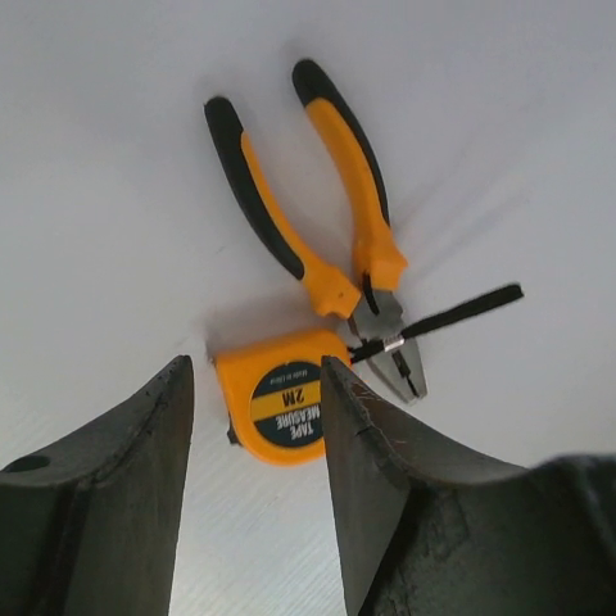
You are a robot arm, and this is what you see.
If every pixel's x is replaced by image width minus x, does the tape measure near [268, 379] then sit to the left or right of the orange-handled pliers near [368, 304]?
Right.
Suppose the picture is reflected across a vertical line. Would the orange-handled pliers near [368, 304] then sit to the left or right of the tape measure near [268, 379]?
Left.
